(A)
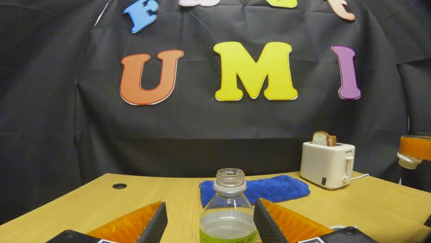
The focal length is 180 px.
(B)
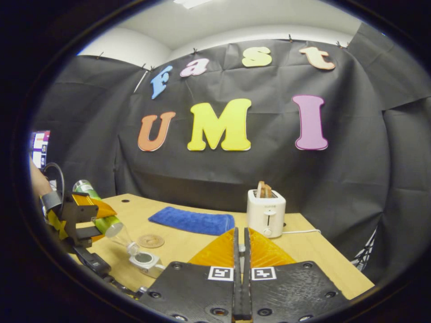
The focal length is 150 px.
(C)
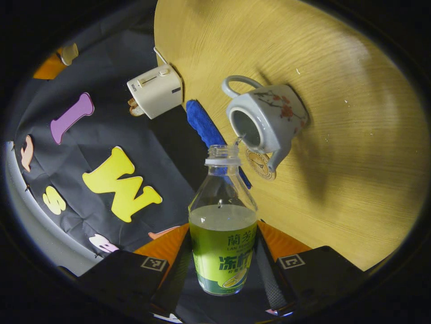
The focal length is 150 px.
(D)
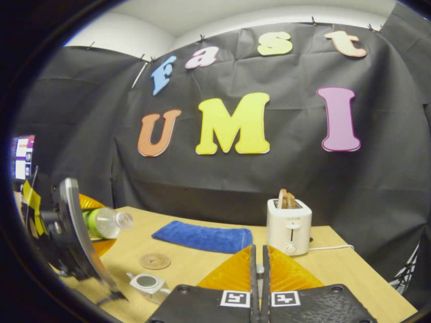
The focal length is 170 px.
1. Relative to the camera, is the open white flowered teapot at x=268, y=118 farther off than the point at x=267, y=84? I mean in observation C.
Nope.
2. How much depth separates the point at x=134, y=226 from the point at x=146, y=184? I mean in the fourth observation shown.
Looks like 26.2 cm.
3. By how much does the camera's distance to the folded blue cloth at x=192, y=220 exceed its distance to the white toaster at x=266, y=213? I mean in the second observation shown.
The folded blue cloth at x=192, y=220 is farther by 17.9 cm.
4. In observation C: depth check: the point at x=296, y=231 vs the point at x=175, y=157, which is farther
I'd go with the point at x=175, y=157.
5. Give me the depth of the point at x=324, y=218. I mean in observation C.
I'd say 18.0 cm.
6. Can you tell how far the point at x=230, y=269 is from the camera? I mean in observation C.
It's about 8.7 cm away.
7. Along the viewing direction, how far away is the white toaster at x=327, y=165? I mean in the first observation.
Approximately 43.2 cm.
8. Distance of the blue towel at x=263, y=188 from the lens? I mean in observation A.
It's 43.6 cm away.
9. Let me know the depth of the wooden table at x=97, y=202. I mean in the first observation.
It's about 32.0 cm away.
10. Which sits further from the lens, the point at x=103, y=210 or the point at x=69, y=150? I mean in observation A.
It's the point at x=69, y=150.
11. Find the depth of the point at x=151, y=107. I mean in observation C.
Roughly 36.9 cm from the viewpoint.
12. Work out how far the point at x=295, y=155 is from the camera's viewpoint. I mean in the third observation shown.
About 18.1 cm from the camera.
